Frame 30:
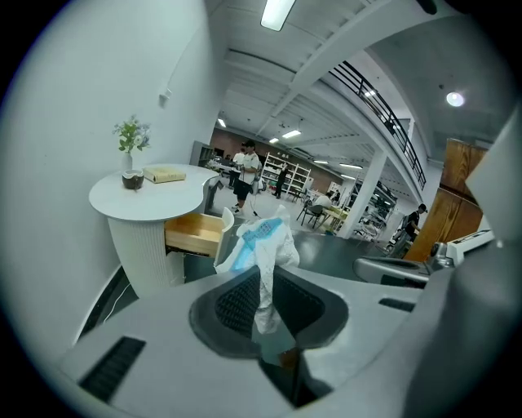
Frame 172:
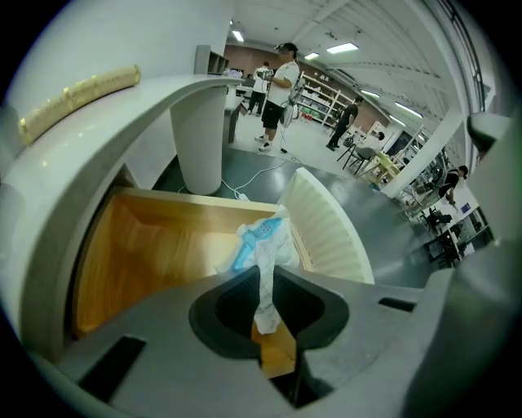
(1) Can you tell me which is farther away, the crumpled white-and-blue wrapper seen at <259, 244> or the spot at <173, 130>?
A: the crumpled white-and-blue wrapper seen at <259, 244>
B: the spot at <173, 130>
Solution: B
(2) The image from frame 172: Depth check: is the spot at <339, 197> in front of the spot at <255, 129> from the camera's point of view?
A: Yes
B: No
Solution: A
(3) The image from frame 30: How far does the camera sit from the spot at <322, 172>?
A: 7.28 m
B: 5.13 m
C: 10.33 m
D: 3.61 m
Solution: B
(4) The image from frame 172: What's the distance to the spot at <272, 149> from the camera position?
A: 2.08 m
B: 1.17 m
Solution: A
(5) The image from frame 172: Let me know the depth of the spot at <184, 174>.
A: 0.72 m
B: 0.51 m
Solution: A
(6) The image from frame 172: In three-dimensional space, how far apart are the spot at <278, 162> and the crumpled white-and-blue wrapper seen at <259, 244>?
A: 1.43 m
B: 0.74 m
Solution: A
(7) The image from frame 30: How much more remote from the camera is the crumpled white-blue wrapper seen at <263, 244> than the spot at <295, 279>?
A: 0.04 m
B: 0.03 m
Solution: B
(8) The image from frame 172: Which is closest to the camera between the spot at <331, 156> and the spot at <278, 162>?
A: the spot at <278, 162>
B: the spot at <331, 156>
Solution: A
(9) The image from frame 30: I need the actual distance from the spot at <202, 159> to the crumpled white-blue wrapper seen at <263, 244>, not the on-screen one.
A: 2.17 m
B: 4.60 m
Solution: A
